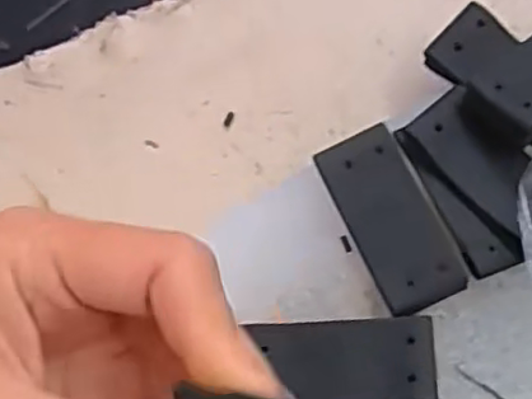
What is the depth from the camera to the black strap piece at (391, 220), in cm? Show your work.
Edge pixels: (351, 138), (435, 304)
Physical size parallel to the image plane ≈ 6.1 cm
Size in pixels = √((435 − 351)² + (304 − 138)²) = 186 px
Focal length ≈ 770 px
Depth = focal length × physical size ÷ size in pixels = 770 × 6.1 ÷ 186 = 25.3 cm
